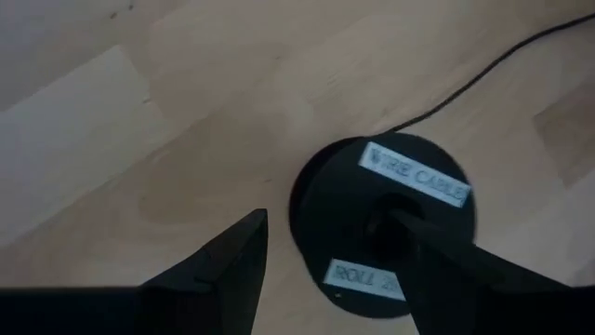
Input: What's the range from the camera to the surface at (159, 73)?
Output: About 122 millimetres from the camera.
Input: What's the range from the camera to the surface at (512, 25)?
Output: About 145 millimetres from the camera.
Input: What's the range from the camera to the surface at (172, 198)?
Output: About 127 millimetres from the camera.
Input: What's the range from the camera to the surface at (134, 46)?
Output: About 120 millimetres from the camera.
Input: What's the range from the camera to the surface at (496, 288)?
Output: About 56 millimetres from the camera.
